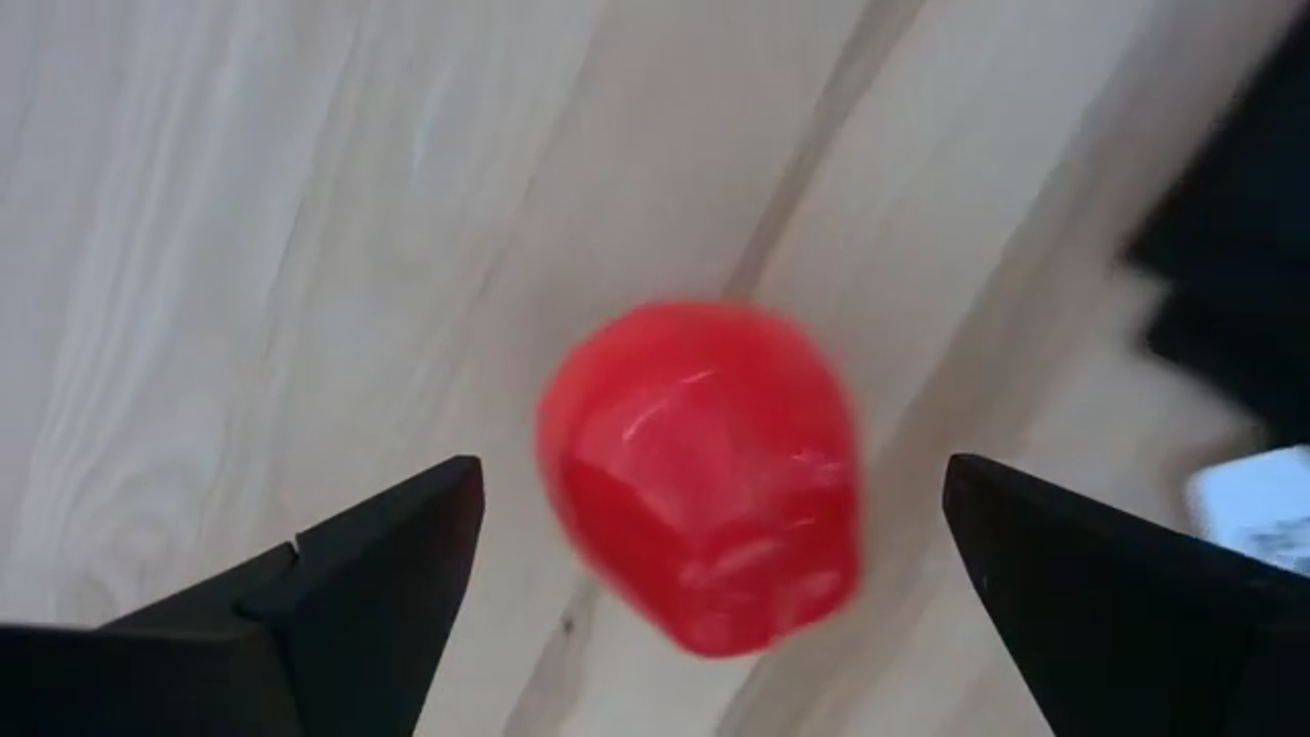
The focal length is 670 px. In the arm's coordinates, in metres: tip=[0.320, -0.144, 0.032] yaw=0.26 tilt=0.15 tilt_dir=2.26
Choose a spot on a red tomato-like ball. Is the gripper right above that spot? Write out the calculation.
Red tomato-like ball: at (699, 428)
Where the gripper would land: (721, 490)
Gap right in the picture: about -0.004 m
Gap up in the picture: about 0.011 m
Picture right, in the arm's axes = (cos(yaw), sin(yaw)) = (cos(0.26), sin(0.26)) = (0.966, 0.257)
Picture up, in the arm's axes = (-sin(yaw), cos(yaw)) = (-0.257, 0.966)
Move = gap right * picture right + gap up * picture up = -0.004 * (0.966, 0.257) + 0.011 * (-0.257, 0.966) = (-0.007, 0.010) m
New position = tip + move = (0.320, -0.144) + (-0.007, 0.010) = (0.313, -0.134) m
Distance to move = sqrt((-0.007)^2 + 0.010^2) = 0.012 m
Lined up (within 0.02 m)? 0.012 < 0.02, so yes
